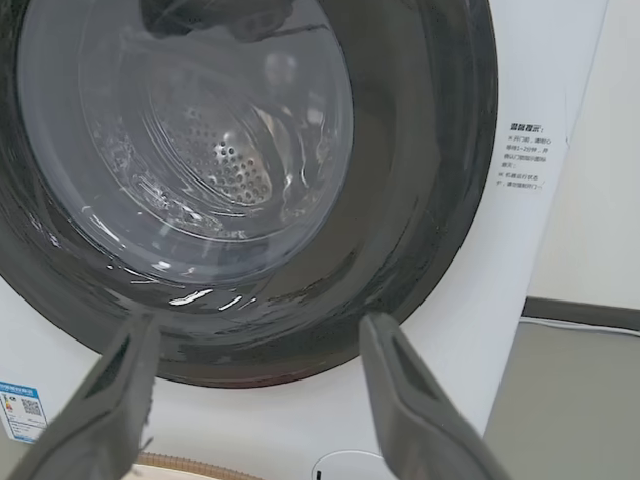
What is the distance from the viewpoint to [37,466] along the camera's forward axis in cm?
6.5

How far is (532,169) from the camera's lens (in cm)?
41.6

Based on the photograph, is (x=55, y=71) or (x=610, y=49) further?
(x=610, y=49)

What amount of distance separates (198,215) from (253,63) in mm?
158

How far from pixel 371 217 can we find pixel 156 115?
23.2 cm

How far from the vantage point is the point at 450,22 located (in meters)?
0.351

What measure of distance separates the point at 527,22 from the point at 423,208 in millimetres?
142

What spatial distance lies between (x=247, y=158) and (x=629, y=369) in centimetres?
86.2

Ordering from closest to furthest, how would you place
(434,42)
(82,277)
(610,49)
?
(434,42) < (82,277) < (610,49)

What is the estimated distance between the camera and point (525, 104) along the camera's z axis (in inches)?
15.69

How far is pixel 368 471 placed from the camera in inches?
22.87

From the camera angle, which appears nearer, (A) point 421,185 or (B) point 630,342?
(A) point 421,185

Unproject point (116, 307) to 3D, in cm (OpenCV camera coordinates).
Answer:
(-21.0, 6.9, 50.0)

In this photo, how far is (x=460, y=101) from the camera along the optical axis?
36.8 centimetres

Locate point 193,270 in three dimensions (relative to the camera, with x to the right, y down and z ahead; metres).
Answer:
(-0.131, 0.031, 0.512)

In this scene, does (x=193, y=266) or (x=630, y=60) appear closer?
(x=193, y=266)

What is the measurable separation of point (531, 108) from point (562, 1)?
0.069m

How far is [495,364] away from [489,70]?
27.1 centimetres

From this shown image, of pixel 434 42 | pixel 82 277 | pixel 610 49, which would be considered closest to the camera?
pixel 434 42

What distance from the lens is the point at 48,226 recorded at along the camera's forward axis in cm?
49.5

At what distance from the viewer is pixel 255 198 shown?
19.51 inches

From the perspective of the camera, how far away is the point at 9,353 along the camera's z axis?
0.603 m

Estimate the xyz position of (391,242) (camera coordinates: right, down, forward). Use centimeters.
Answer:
(5.6, 0.3, 42.2)
